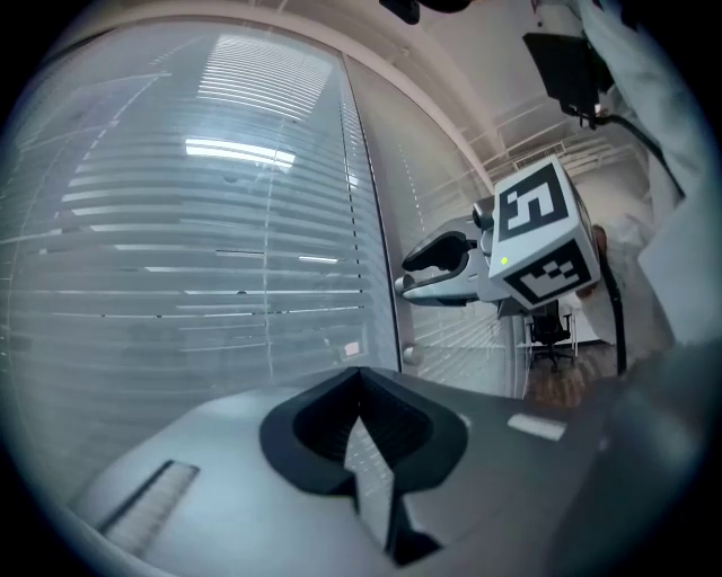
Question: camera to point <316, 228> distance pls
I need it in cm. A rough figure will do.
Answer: About 20cm.

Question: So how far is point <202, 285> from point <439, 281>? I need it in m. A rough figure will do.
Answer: About 0.23m.

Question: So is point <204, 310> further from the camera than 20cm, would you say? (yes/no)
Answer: No.

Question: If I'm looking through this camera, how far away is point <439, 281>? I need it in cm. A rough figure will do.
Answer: About 16cm.

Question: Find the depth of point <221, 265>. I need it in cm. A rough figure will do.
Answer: About 13cm.

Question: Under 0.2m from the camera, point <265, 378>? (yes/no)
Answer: Yes.

